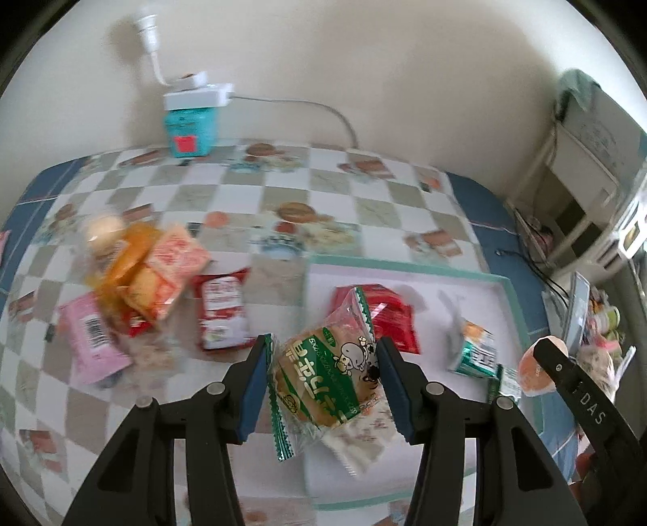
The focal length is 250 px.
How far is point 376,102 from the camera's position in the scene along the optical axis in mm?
367

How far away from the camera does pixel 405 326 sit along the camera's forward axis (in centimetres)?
21.3

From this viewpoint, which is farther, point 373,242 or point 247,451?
point 373,242

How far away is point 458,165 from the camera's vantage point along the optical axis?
18.87 inches

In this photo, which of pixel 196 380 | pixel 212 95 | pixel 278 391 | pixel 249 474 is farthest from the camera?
pixel 212 95

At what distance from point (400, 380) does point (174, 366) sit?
204mm

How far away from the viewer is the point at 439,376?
9.02 inches

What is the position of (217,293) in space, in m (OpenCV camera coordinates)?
(-0.096, 0.015, 0.212)

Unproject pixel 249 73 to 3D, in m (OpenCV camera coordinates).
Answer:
(-0.123, -0.346, 0.302)

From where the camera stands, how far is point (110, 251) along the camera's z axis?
7.60 inches

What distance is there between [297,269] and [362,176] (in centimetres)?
22.9

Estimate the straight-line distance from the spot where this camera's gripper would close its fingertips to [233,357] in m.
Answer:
0.12

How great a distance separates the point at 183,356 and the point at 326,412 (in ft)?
0.54

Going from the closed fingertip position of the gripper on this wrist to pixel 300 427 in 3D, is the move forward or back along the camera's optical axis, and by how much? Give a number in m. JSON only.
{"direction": "back", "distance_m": 0.029}

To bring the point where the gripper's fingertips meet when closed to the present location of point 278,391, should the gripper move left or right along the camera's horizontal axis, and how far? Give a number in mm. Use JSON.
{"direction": "left", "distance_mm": 20}

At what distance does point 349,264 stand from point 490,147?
19.55 inches

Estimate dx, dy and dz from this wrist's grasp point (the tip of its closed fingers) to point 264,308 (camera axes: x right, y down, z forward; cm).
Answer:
(-5.7, -0.5, 11.0)

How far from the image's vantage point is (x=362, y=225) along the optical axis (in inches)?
12.91

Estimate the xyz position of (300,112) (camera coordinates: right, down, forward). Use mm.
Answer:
(-40, -303, 381)

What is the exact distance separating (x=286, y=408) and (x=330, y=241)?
8.95 inches

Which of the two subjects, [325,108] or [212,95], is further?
[325,108]

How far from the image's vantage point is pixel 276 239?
11.38 inches

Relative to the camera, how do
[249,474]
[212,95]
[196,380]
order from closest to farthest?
[249,474] < [196,380] < [212,95]

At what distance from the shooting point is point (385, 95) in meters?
0.35

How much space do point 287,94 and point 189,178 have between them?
0.22 metres

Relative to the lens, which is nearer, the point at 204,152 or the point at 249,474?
the point at 249,474

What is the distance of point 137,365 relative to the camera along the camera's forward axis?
180 millimetres
